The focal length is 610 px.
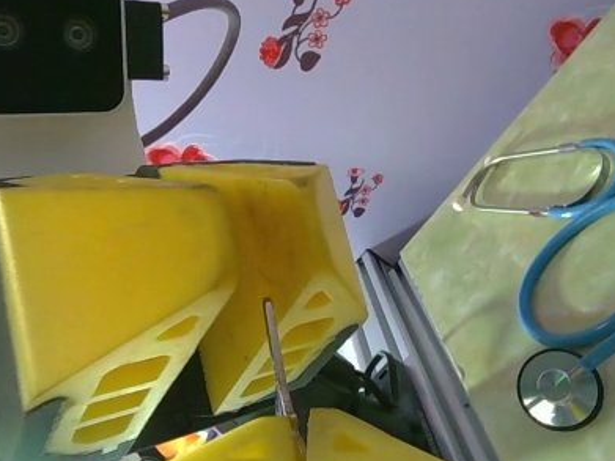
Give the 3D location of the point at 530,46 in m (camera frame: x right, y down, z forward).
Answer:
(0.243, -0.200, 0.665)

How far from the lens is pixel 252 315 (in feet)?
0.37

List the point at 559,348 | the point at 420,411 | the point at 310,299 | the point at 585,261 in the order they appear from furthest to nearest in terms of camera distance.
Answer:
the point at 420,411 → the point at 585,261 → the point at 559,348 → the point at 310,299

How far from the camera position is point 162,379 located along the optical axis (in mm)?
102

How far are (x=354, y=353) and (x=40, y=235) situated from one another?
0.55 m

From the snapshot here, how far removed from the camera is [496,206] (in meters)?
0.55

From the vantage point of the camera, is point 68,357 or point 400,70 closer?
point 68,357

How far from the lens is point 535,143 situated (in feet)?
1.83

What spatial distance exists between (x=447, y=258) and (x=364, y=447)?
1.658ft

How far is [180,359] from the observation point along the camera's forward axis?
9.7 cm

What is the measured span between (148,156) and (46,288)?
0.62 m

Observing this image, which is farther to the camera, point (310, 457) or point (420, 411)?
point (420, 411)

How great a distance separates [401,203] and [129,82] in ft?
1.88

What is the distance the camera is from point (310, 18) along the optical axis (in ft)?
2.10

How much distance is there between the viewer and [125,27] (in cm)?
16.4

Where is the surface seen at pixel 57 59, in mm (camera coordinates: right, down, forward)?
(-65, -44, 155)

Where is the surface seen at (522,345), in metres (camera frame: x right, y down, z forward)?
(0.146, 0.078, 0.423)

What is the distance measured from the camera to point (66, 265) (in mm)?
85

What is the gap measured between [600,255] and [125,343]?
1.286 ft

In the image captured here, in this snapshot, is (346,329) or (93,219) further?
(346,329)

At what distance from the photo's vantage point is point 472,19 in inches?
25.65

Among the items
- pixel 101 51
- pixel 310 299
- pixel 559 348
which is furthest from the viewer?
pixel 559 348
